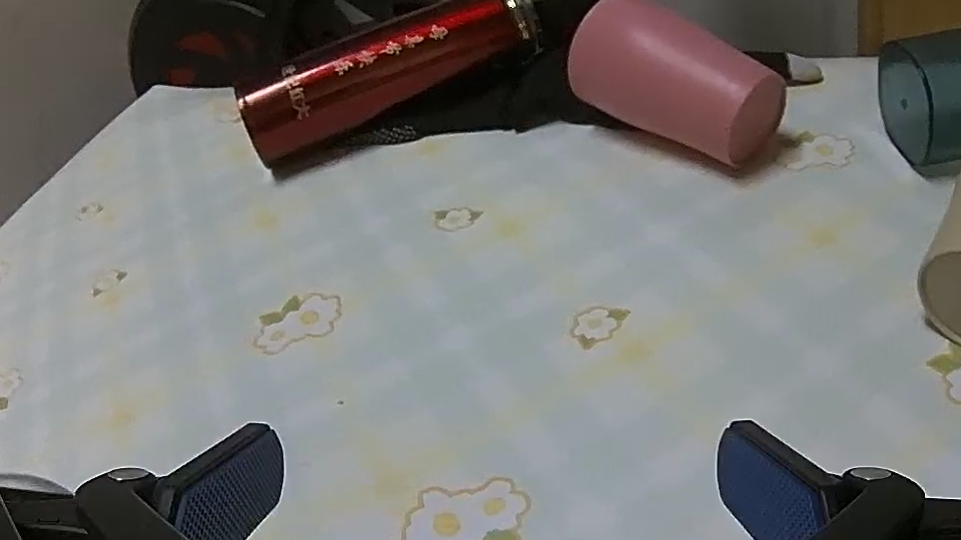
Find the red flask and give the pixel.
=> (386, 73)
